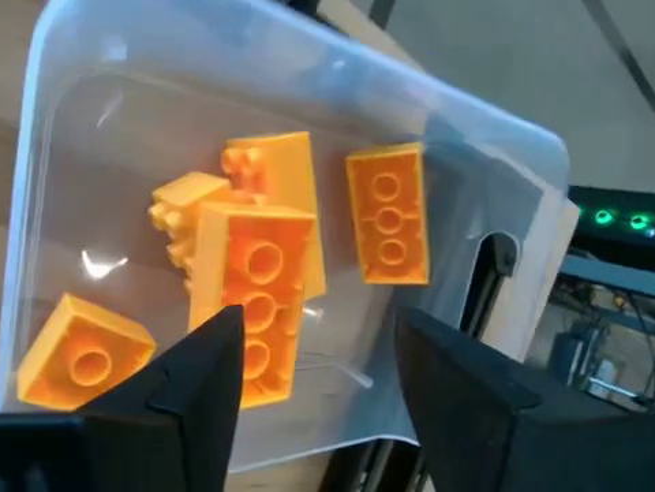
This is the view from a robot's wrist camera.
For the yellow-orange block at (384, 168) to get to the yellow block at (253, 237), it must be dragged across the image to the left.
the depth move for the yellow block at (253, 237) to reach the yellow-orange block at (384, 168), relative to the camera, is farther
